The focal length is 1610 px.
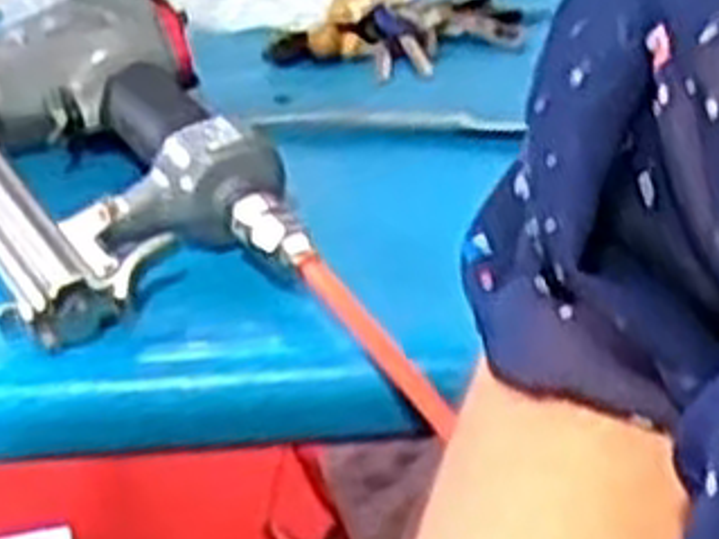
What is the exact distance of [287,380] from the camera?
652mm

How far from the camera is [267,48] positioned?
0.917 m

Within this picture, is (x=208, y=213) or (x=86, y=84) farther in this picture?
(x=86, y=84)

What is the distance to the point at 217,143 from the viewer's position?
0.713 metres

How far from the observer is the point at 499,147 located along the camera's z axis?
2.688 feet

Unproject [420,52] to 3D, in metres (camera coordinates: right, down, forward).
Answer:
(0.035, -0.125, 0.929)

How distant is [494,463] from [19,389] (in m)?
0.376

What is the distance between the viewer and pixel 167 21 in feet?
2.767

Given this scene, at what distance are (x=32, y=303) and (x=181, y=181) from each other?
0.318ft

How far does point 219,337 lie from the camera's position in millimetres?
670

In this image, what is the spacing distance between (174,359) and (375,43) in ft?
1.094

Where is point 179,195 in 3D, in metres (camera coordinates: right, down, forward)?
(-0.080, -0.033, 0.710)

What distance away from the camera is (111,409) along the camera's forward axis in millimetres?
648

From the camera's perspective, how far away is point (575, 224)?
31.1 cm

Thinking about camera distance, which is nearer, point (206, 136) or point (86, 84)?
point (206, 136)

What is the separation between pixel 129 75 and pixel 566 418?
0.528 meters

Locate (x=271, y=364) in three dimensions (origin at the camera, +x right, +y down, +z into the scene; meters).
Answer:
(-0.036, 0.038, 0.656)

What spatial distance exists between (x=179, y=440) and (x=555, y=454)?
1.200ft

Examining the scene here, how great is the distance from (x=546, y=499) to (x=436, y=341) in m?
0.370

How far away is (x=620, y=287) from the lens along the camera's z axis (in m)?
0.304
